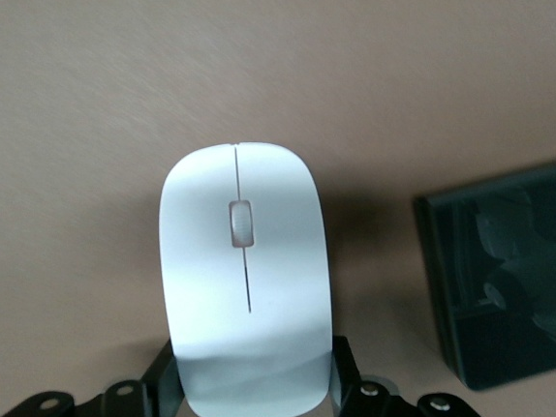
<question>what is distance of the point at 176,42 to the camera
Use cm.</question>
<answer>It's about 14 cm away.</answer>
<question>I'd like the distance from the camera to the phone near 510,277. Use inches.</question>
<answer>It's about 6 in away.</answer>
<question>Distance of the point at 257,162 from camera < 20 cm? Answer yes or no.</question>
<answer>yes</answer>
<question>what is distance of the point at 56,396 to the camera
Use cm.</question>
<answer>Depth: 11 cm.</answer>
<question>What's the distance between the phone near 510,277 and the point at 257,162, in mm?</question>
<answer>Roughly 116 mm.</answer>
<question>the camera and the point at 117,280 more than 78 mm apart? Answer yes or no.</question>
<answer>yes</answer>
